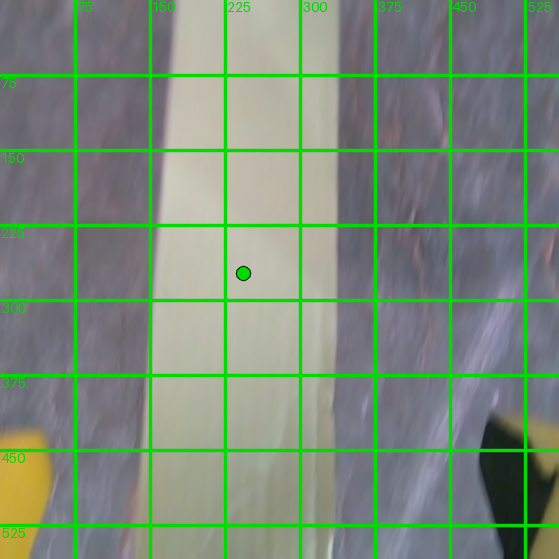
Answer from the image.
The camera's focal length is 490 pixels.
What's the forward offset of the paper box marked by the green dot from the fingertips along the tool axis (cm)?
2.8 centimeters
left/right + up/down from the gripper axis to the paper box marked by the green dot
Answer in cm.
0.4 centimeters to the left / 2.2 centimeters up
